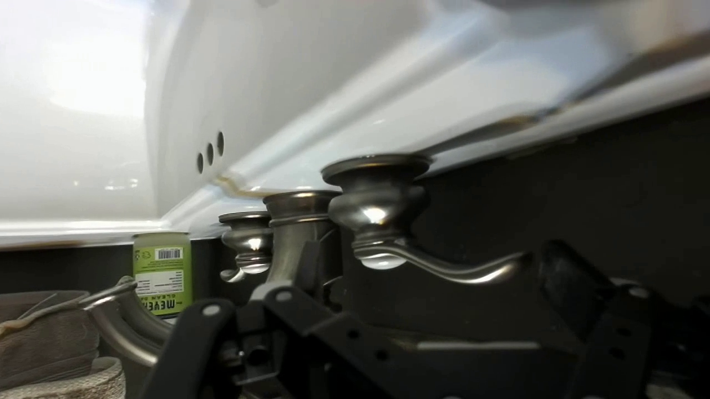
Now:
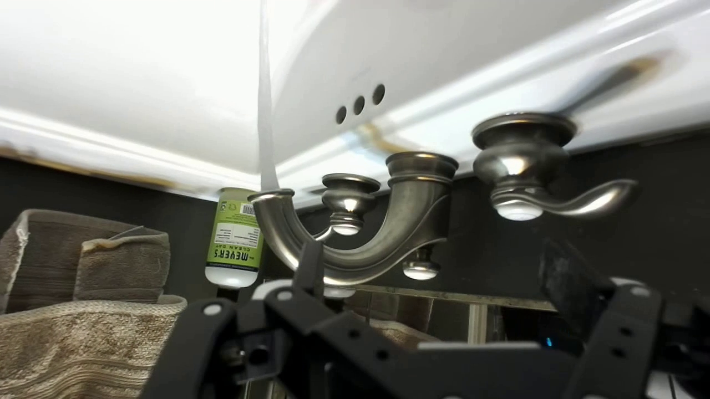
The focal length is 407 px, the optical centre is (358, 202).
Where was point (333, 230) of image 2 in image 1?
[243, 271]
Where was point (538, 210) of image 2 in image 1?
[402, 261]
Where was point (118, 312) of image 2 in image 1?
[43, 395]
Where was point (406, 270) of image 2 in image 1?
hidden
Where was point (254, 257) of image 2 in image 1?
[183, 301]
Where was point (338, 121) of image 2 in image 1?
[199, 169]
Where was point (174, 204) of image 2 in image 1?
[92, 256]
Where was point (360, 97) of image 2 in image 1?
[209, 145]
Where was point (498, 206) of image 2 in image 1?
[363, 259]
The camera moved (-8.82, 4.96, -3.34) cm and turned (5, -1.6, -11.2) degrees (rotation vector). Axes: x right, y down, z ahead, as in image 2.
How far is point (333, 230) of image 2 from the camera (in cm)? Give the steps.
Same point in image 1: (243, 271)
Lens distortion: small
With the camera's turn undone = (243, 271) rotated by (-5, 1.6, 11.2) degrees = (239, 284)
Disparity in x = 239 - 333 = -94 px
Pixels from centre = 239 - 358 = -119 px
Depth = (focal length · move right - pixels from centre · move ahead) / disparity = (407 · (-8.82) - (-119) · (-3.34)) / (-94) = (-3589.74 - 397.46) / (-94) = -3987.2 / (-94) = 42.4 cm
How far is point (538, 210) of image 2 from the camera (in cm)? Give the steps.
Same point in image 1: (402, 261)
Lens distortion: small
With the camera's turn undone = (402, 261) rotated by (-5, 1.6, 11.2) degrees = (398, 307)
Disparity in x = 398 - 538 = -140 px
Pixels from centre = 398 - 358 = 40 px
Depth = (focal length · move right - pixels from centre · move ahead) / disparity = (407 · (-8.82) - 40 · (-3.34)) / (-140) = (-3589.74 - (-133.6)) / (-140) = -3456.14 / (-140) = 24.7 cm
